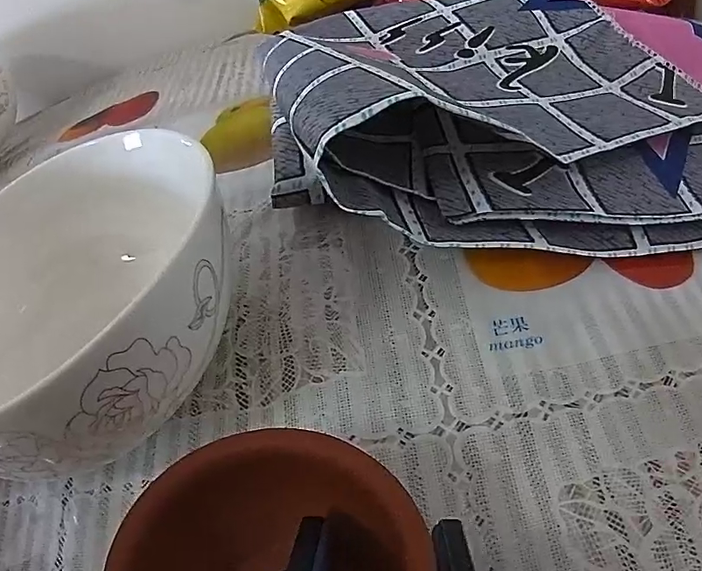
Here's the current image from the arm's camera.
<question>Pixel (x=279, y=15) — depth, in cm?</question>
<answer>35.4cm</answer>
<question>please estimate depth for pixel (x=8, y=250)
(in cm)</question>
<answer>17.5cm</answer>
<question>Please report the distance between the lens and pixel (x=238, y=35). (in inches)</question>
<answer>17.5in</answer>
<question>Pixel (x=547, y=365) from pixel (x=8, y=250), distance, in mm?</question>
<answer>192mm</answer>
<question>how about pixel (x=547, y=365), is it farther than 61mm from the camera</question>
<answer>yes</answer>
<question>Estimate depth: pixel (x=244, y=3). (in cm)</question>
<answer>44.6cm</answer>
